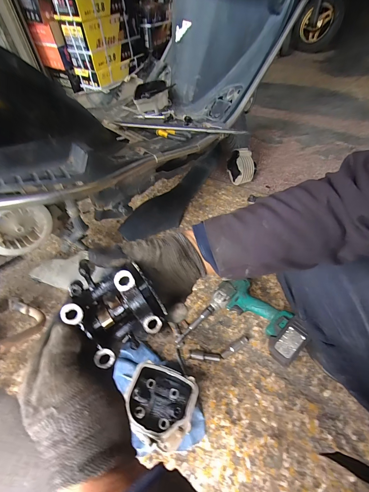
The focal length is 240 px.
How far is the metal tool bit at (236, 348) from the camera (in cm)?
59.4
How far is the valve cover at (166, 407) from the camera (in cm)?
50.6
